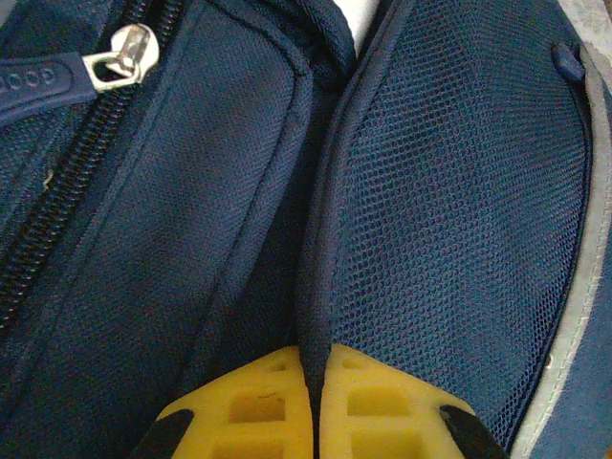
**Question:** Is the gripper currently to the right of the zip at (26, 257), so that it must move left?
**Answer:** yes

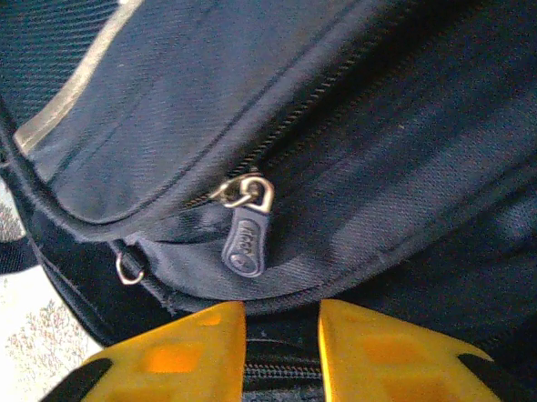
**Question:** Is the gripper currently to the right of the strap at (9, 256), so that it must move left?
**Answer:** yes

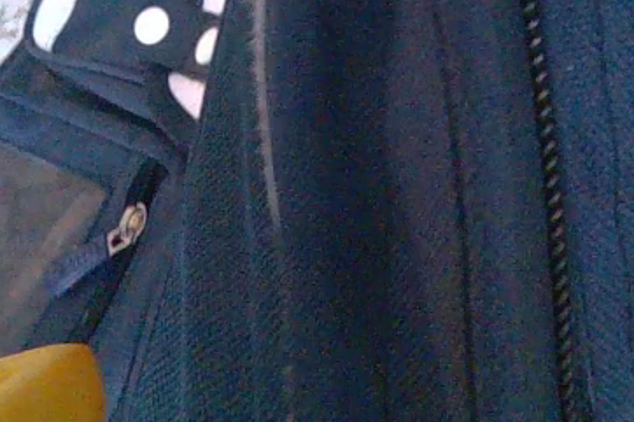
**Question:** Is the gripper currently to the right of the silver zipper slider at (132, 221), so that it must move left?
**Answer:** yes

